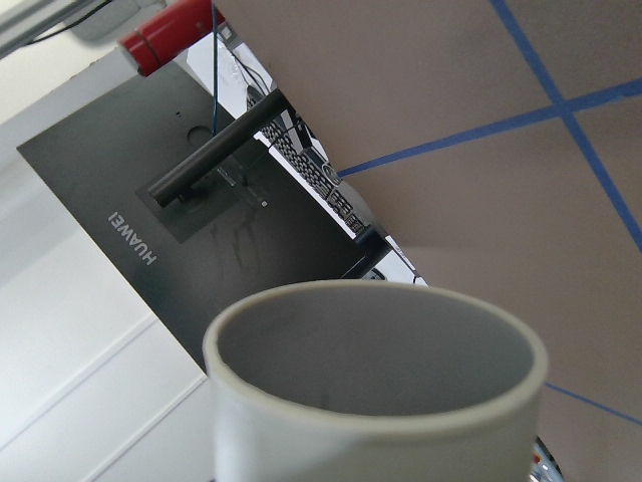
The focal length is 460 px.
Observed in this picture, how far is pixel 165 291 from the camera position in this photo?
718mm

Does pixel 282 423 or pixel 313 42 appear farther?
pixel 313 42

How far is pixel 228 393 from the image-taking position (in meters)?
0.10

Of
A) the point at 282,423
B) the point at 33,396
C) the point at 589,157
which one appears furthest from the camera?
the point at 33,396

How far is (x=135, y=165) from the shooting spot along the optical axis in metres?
0.78

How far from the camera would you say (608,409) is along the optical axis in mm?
568

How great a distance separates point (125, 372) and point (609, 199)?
249.6 cm

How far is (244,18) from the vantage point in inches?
23.65

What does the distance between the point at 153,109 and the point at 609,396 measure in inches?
32.00

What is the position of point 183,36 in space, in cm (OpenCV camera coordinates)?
(-21.3, -31.0, 70.9)

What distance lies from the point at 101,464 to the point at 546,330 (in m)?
2.51

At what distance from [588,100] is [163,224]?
0.62m

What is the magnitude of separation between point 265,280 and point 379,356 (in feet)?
1.98

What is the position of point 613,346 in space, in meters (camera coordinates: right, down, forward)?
(0.296, 0.109, 0.470)

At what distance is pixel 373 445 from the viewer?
8.4 centimetres

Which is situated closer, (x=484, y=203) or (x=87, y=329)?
(x=484, y=203)

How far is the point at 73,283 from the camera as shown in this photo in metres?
2.32

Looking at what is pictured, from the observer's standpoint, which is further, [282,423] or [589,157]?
[589,157]

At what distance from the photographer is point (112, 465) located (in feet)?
7.81

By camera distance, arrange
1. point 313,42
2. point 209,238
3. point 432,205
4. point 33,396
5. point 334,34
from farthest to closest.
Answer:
1. point 33,396
2. point 209,238
3. point 432,205
4. point 313,42
5. point 334,34

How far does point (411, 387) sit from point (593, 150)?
10.43 inches

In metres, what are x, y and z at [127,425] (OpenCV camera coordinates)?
(-1.008, 0.964, 2.404)

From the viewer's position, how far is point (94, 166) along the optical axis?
77.8 centimetres
